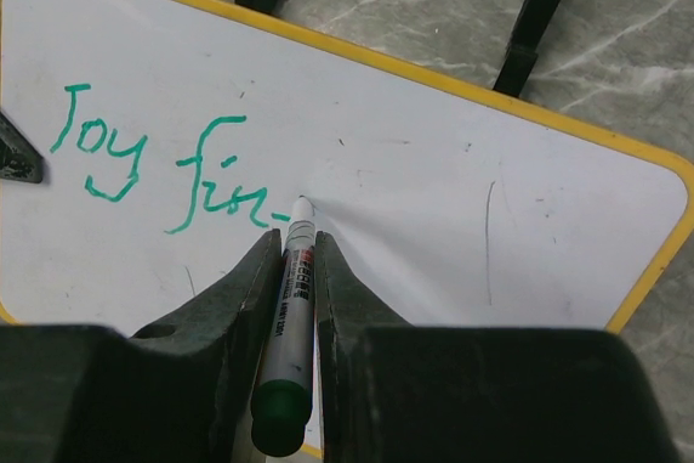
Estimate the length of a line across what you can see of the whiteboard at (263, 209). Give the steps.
True size ≈ 27.9 cm
Opposite edges: (19, 130), (620, 325)
Apparent size = √((620 - 19)² + (325 - 130)²) = 632 px
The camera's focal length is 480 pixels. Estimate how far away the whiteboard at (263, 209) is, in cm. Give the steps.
Distance from the camera = focal length · true size / apparent size = 480 · 27.9 / 632 = 21.2 cm
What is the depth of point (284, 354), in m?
0.089
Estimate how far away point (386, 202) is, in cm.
19.7
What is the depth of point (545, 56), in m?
0.253
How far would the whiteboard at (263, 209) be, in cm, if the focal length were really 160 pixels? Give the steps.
Distance from the camera = focal length · true size / apparent size = 160 · 27.9 / 632 = 7.1 cm
